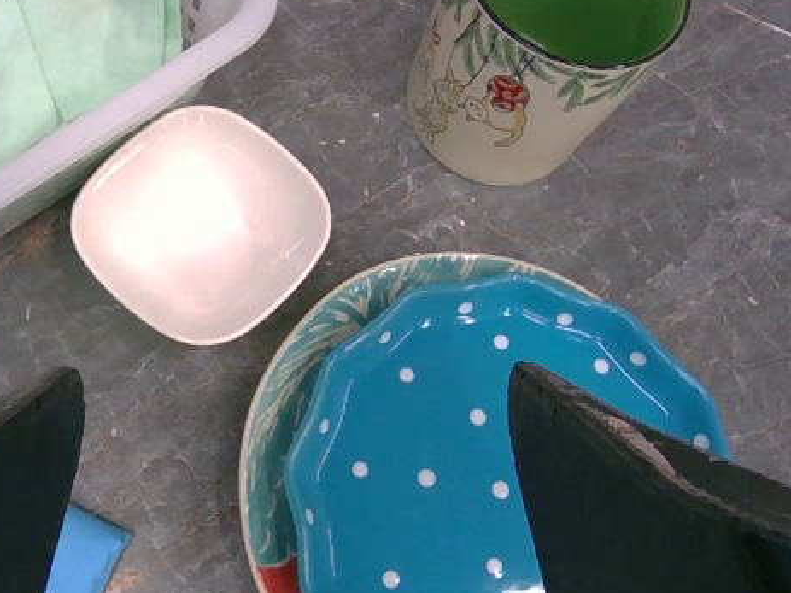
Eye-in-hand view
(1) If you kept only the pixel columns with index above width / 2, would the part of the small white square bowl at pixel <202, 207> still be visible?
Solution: no
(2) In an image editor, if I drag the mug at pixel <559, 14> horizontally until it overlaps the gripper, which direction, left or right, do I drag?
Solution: left
